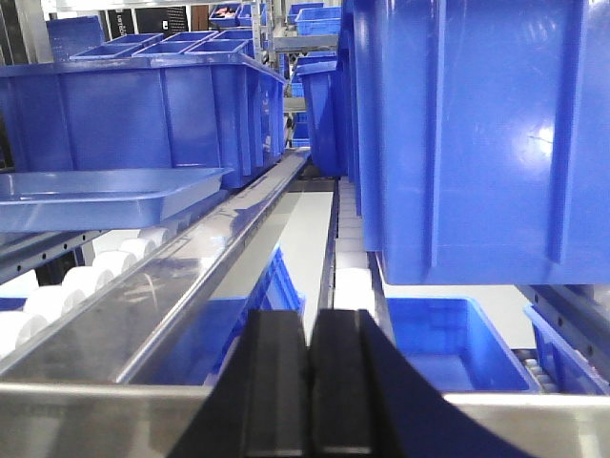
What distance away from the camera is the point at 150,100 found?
61.4 cm

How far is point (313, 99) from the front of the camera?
2.280 feet

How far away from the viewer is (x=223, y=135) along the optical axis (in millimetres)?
622

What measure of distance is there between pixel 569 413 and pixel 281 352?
0.401 ft

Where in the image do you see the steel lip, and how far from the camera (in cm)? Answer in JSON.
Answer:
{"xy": [96, 419], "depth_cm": 16.4}

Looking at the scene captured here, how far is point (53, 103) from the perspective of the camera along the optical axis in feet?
2.03

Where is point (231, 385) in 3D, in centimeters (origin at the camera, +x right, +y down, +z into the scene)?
(-1.3, 3.0, 8.2)

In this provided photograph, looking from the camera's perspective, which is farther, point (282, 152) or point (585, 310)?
point (282, 152)

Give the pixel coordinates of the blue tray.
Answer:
[96, 196]

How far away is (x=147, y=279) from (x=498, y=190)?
0.20 metres

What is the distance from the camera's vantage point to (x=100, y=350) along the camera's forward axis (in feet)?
0.62

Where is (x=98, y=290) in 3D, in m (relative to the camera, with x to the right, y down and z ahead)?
(-0.104, 0.039, 0.238)

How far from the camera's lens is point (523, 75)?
0.25 m

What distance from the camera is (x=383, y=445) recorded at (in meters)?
0.07

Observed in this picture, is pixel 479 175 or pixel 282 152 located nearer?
pixel 479 175

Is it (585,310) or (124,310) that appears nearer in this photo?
(124,310)

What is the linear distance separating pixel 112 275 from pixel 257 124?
429mm

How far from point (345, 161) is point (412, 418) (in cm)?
65.5

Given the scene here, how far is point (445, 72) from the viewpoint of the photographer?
25.3cm
